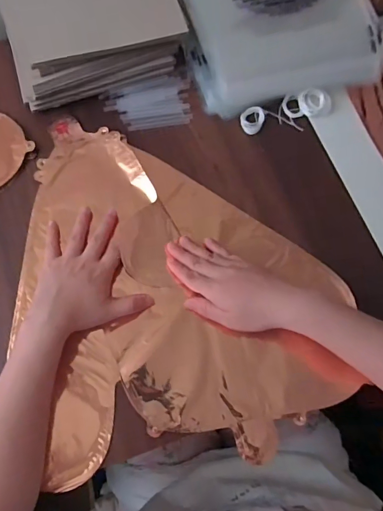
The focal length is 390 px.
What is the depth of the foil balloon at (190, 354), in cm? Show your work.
Edges: (68, 120), (68, 492)
True size ≈ 42.6 cm
Size in pixels = 492 - 120 = 372 px
Distance = focal length · true size / size in pixels = 390 · 42.6 / 372 = 44.7 cm
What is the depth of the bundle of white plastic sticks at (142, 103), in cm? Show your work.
Edges: (103, 109), (186, 98)
True size ≈ 10.8 cm
Size in pixels = √((186 - 103)² + (109 - 98)²) = 84 px
Distance = focal length · true size / size in pixels = 390 · 10.8 / 84 = 50.1 cm
